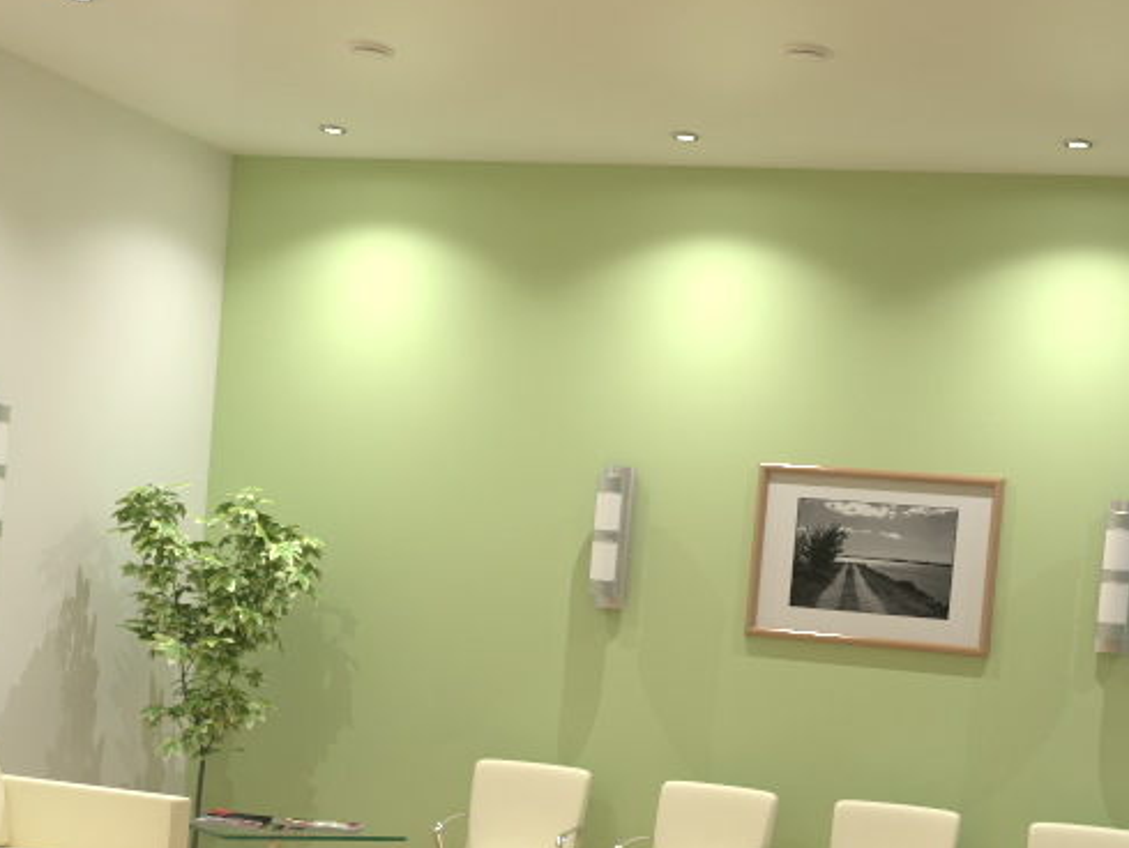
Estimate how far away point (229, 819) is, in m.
7.624
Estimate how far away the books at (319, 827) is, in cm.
773.4
